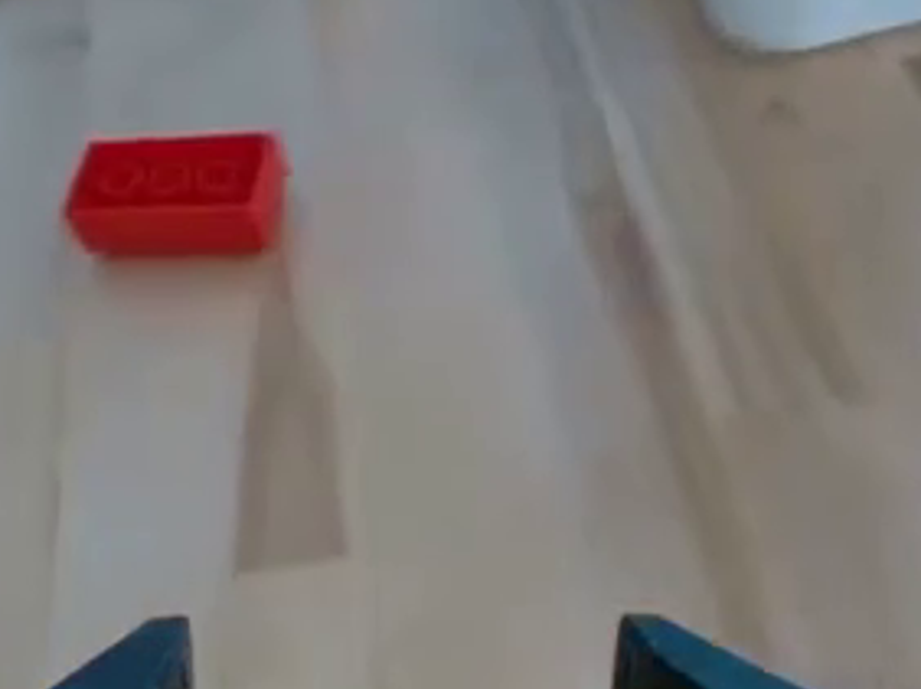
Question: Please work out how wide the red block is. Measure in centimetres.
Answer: around 3.7 centimeters

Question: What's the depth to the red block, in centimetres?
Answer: around 32.5 centimeters

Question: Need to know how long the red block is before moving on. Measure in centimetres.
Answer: around 6.8 centimeters

